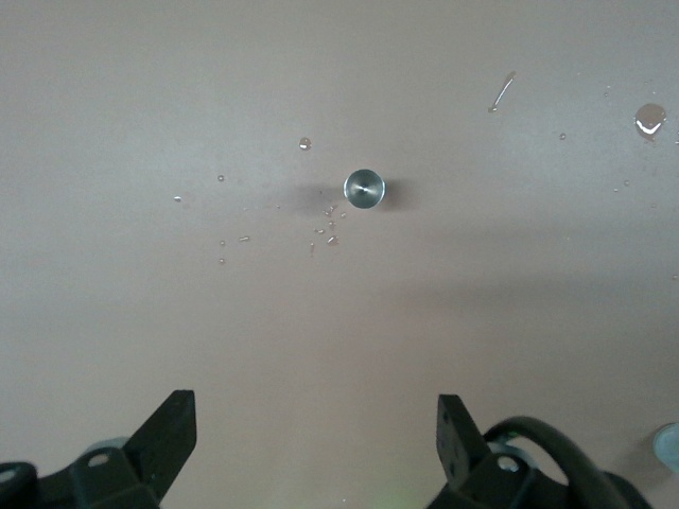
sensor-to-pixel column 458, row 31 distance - 56.6 cm.
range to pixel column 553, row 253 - 61.4 cm.
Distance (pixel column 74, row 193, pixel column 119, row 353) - 26.1 cm.
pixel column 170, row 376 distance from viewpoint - 66.6 cm.
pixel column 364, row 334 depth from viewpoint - 64.4 cm.
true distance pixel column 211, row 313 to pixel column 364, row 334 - 24.2 cm.
